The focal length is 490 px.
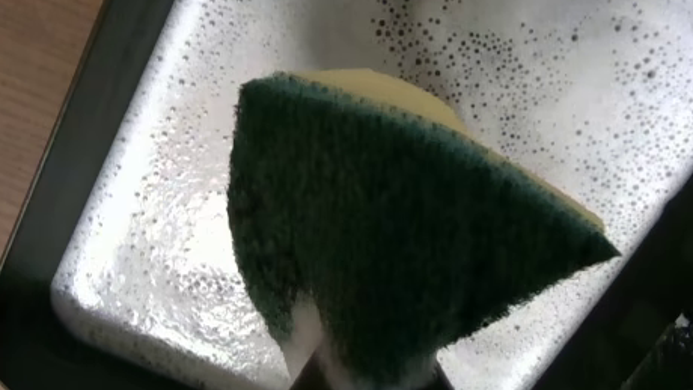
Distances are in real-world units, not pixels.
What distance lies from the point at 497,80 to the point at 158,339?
0.500 ft

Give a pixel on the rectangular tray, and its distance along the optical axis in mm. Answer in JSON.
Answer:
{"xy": [112, 249], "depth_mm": 173}

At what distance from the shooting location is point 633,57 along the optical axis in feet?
0.520

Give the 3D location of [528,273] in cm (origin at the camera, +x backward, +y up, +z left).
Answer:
(-7.2, -1.2, -2.7)

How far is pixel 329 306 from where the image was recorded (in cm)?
8.0

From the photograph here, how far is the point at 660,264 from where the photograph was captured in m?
0.164

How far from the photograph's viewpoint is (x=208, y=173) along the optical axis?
0.168 m

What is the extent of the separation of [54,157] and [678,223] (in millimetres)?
199

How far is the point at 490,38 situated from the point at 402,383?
0.120 m

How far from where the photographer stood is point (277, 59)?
0.518 feet

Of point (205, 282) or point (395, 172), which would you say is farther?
point (205, 282)

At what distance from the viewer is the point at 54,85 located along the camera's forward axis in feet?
0.545

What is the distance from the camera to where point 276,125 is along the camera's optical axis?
8.1 cm

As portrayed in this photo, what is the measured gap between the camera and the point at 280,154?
0.082m

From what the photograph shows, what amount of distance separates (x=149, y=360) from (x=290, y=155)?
14.0 cm

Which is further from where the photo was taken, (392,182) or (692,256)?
(692,256)

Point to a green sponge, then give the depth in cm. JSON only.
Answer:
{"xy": [398, 238], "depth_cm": 7.3}

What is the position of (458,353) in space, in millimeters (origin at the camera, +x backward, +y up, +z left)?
(-192, -63, -45)
